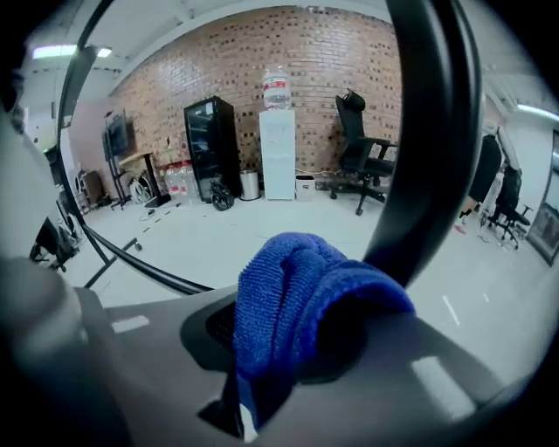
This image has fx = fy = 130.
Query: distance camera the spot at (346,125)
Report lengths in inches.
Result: 34.2 inches.
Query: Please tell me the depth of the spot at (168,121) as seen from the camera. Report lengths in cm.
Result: 123.7 centimeters.
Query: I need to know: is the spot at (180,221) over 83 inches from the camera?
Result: No.
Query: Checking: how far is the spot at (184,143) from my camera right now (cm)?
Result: 104.6 centimeters.
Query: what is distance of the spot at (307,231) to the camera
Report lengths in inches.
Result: 33.5 inches.
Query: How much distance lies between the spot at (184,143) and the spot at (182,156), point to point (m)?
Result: 0.140 meters.
